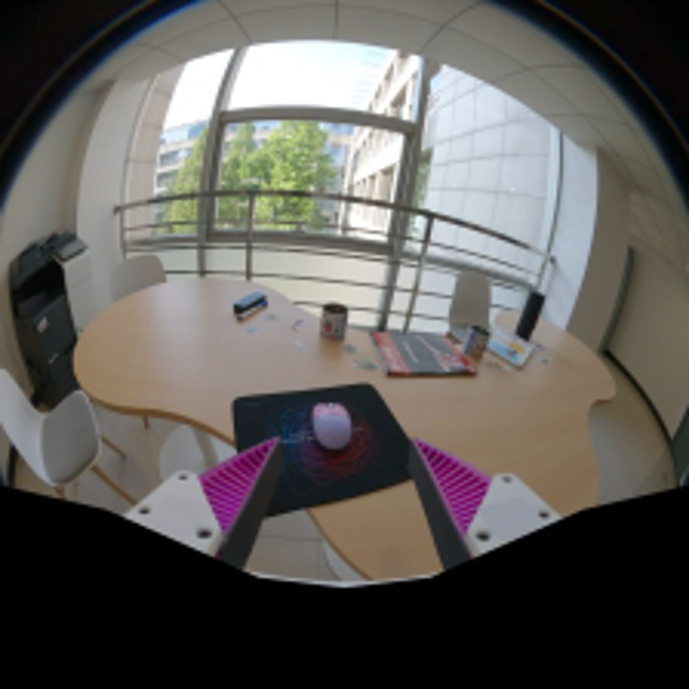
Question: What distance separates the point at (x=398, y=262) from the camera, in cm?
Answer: 196.0

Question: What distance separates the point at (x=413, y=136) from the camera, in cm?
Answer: 149.3

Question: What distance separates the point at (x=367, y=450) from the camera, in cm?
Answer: 43.5

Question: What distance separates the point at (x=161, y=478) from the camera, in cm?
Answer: 91.8

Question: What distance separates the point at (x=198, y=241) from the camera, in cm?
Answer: 179.8

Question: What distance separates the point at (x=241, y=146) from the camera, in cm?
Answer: 149.7

